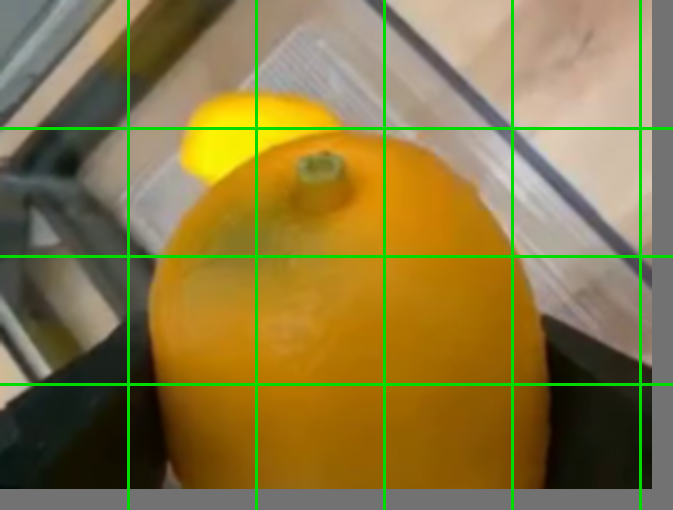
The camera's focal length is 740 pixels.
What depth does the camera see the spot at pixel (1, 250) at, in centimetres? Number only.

32.3

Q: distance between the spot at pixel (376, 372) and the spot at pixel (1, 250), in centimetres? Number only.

28.8

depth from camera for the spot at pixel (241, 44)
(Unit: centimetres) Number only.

32.3

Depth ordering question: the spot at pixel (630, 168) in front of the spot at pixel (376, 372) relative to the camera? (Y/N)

N

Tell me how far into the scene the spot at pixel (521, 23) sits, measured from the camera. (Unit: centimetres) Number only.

29.3

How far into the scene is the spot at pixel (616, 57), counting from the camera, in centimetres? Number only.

28.3

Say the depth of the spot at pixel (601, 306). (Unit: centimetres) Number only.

28.2

